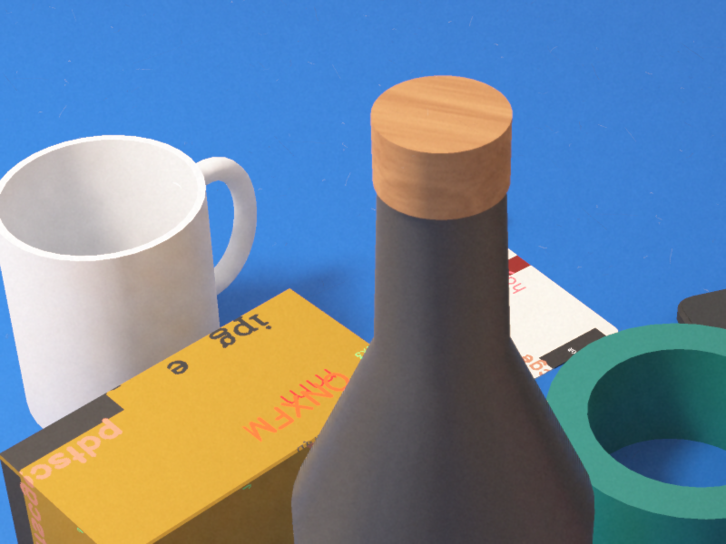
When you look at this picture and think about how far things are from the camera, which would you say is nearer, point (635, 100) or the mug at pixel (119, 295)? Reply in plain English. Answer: The mug at pixel (119, 295) is nearer the lens.
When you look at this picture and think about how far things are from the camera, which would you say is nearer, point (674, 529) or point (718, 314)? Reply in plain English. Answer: Point (674, 529) is nearer the lens.
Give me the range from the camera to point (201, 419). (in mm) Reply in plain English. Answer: It's 641 mm away.
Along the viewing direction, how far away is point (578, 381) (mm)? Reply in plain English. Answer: I'd say 694 mm.
